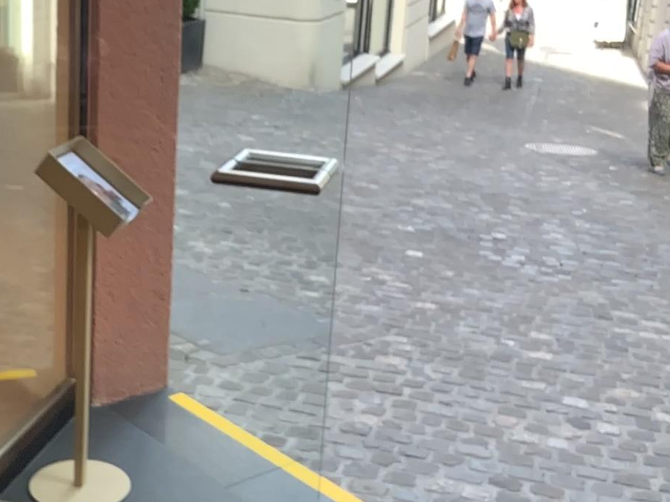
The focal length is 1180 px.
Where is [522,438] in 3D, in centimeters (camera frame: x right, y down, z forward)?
(60, 60, 389)

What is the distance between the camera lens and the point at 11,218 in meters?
3.45

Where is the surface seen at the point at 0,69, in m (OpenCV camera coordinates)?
(-0.97, -0.53, 3.37)

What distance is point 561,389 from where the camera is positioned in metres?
4.46

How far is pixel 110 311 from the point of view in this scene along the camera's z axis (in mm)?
3373

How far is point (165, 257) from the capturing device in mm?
3490

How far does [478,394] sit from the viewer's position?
14.1 ft

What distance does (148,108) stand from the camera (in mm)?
3262

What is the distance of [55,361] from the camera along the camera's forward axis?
346 cm

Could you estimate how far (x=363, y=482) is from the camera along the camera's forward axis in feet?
11.0

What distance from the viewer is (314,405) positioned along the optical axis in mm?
3975
